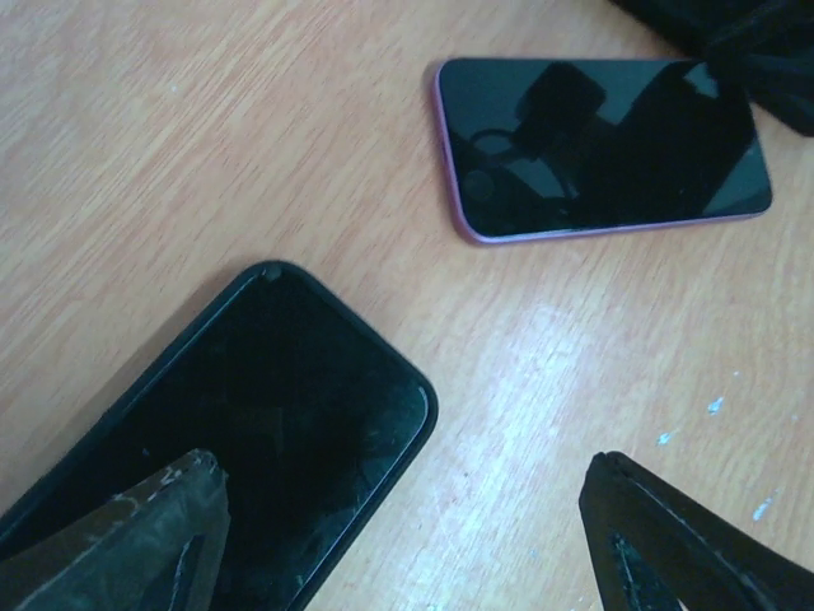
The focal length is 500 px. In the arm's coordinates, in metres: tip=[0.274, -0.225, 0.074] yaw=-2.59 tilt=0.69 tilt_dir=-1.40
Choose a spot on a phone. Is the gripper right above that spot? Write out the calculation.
Phone: at (561, 147)
Spot straight below the gripper: (351, 447)
Gap right in the image ~ 0.079 m
Gap up in the image ~ 0.109 m
Image right, in the arm's axes = (cos(yaw), sin(yaw)) = (cos(-2.59), sin(-2.59)) = (-0.852, -0.524)
Image up, in the arm's axes = (-sin(yaw), cos(yaw)) = (0.524, -0.852)
Move = gap right * image right + gap up * image up = 0.079 * (-0.852, -0.524) + 0.109 * (0.524, -0.852) = (-0.010, -0.134) m
New position = tip + move = (0.274, -0.225) + (-0.010, -0.134) = (0.264, -0.359) m
Distance to move = sqrt((-0.010)**2 + (-0.134)**2) = 0.134 m
Lined up (within 0.02 m)? 0.134 >= 0.02, so no
